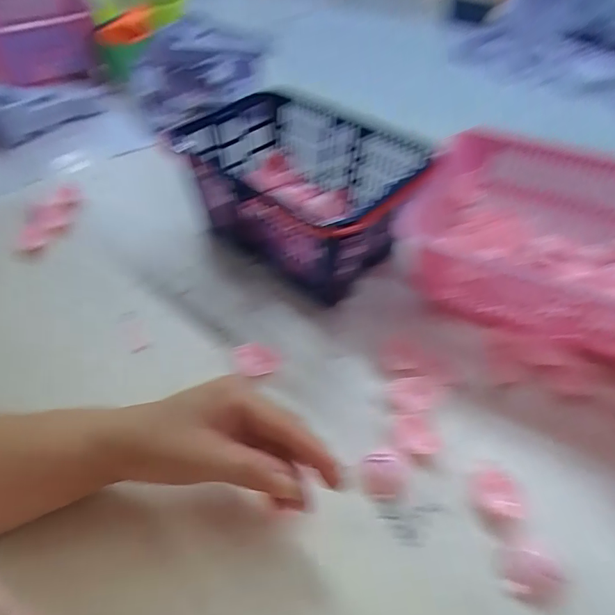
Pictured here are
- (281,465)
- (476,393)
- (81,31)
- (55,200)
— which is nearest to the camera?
(281,465)

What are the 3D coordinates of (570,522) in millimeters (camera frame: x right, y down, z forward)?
(171, 140, 277)

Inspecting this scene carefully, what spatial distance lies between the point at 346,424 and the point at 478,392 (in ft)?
0.364

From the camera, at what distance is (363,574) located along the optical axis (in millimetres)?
270

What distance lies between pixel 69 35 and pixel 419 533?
0.881m

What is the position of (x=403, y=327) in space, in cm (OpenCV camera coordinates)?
(8.7, 1.8, 38.5)

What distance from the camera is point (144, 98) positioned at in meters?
0.666

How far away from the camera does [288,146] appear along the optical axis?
507mm

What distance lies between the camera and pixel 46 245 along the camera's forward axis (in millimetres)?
470

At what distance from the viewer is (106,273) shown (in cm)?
45.4

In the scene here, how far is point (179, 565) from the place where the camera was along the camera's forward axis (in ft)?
0.881

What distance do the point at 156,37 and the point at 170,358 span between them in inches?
19.95

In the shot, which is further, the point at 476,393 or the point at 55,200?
the point at 55,200

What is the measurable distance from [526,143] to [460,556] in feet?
1.278

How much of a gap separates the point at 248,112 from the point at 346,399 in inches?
13.61

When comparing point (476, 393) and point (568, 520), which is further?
point (476, 393)

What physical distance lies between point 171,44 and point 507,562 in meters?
0.751

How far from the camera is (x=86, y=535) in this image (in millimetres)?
269

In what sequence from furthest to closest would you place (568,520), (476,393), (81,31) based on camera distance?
(81,31)
(476,393)
(568,520)

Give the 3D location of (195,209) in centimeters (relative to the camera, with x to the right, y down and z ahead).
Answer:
(-12.7, -11.2, 48.3)

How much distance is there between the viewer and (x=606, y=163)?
1.381 ft

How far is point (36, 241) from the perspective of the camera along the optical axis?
0.466 m

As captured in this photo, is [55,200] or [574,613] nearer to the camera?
[574,613]
